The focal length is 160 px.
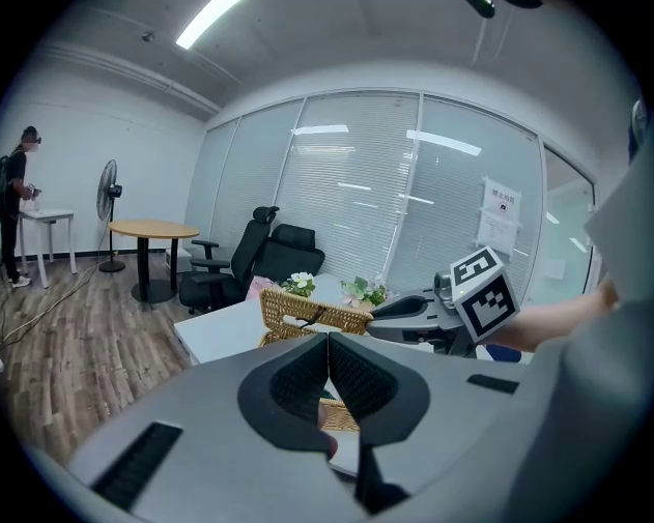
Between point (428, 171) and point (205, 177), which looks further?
point (205, 177)

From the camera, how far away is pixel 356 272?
44.90 inches

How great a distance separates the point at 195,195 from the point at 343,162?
2.539m

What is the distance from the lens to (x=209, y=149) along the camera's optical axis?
6.200 feet

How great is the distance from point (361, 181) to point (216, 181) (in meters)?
2.017

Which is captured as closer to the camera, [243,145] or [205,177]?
[243,145]

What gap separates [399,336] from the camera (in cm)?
18.0

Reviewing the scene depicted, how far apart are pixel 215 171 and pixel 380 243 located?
2.448 meters

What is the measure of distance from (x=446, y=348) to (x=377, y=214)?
1019 millimetres

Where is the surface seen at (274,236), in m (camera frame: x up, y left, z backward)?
(0.196, 0.417, -1.190)

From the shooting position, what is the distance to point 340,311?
22.1 centimetres

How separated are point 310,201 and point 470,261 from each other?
1.239m

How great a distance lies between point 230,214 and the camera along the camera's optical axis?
65.64 inches

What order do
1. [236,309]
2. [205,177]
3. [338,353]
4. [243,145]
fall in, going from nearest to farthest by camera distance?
[338,353] < [236,309] < [243,145] < [205,177]

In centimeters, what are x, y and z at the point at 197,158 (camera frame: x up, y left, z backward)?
(188.8, 239.1, -206.6)

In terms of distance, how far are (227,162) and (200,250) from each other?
1371 millimetres

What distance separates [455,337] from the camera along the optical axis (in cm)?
14.0

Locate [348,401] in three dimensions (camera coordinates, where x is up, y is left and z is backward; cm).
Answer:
(-9.0, -1.4, -8.1)

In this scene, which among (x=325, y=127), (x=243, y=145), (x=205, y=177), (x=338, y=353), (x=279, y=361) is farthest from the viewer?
(x=205, y=177)

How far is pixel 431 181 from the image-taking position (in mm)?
894

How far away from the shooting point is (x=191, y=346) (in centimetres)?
25.9

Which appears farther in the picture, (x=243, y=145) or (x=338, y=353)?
(x=243, y=145)

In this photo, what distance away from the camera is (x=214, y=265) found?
2.720 ft
